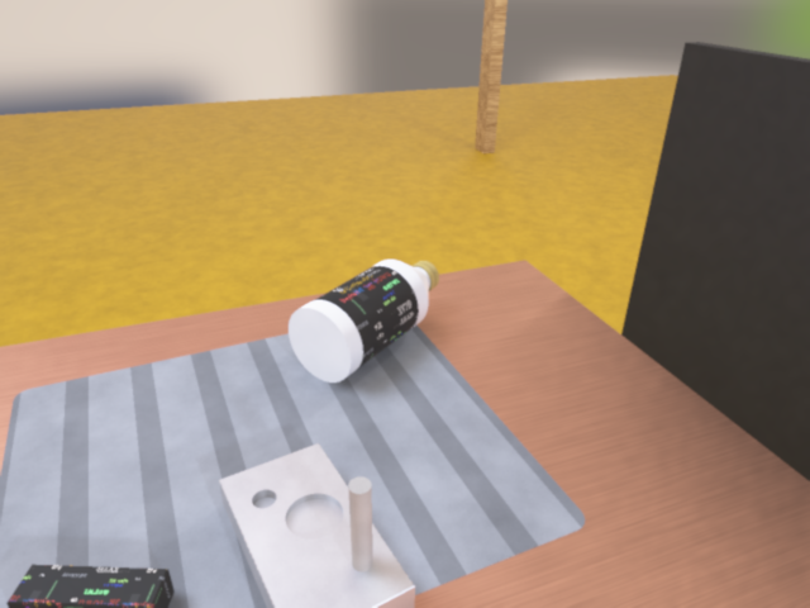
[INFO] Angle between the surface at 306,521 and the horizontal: 0°
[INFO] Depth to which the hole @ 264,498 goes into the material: 0.7 centimeters
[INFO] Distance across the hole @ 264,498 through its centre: 1.5 centimeters
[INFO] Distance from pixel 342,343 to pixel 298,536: 16.1 centimeters
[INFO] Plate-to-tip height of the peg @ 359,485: 5.8 centimeters
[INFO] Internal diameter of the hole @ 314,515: 3.4 centimeters
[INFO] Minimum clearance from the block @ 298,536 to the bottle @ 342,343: 8.3 centimeters
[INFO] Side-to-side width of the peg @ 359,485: 1.1 centimeters
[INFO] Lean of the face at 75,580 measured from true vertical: 90°
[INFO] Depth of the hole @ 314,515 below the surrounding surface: 0.5 centimeters
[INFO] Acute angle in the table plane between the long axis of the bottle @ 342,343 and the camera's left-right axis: 55°
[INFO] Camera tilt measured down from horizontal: 29°
